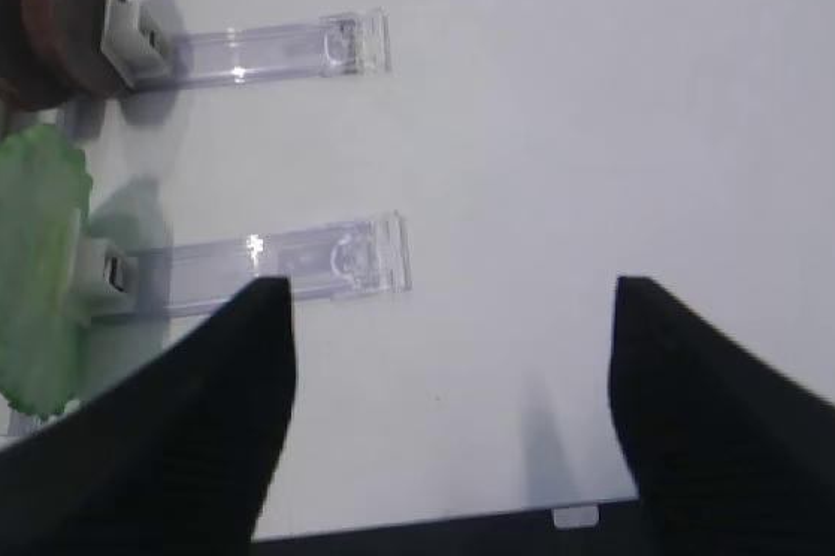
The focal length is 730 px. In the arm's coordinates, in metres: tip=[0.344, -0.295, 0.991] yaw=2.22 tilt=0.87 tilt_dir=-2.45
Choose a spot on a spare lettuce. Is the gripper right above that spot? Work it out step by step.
Spare lettuce: at (30, 265)
Where the gripper would land: (474, 472)
Error right in the picture: about -0.165 m
Error up in the picture: about 0.065 m
Picture right, in the arm's axes = (cos(yaw), sin(yaw)) = (cos(2.22), sin(2.22)) = (-0.605, 0.797)
Picture up, in the arm's axes = (-sin(yaw), cos(yaw)) = (-0.797, -0.605)
Move = error right * picture right + error up * picture up = -0.165 * (-0.605, 0.797) + 0.065 * (-0.797, -0.605) = (0.048, -0.171) m
Target = tip + move = (0.344, -0.295) + (0.048, -0.171) = (0.392, -0.466) m
Length of the move = sqrt(0.048^2 + (-0.171)^2) = 0.178 m
Lined up (within 0.02 m)? 0.178 >= 0.02, so no
